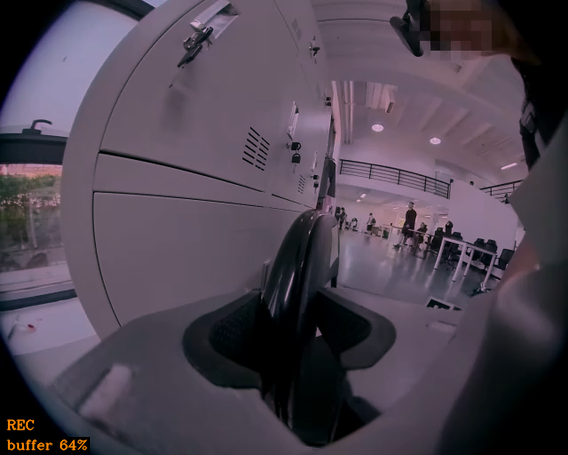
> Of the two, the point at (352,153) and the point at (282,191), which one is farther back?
the point at (352,153)
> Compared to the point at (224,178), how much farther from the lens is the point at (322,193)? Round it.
roughly 1.4m
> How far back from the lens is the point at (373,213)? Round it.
roughly 6.3m
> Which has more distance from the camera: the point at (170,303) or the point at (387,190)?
the point at (387,190)
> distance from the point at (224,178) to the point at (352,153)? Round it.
roughly 8.2m
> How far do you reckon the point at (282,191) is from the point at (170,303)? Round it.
roughly 0.3m
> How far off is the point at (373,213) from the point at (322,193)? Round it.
roughly 6.2m
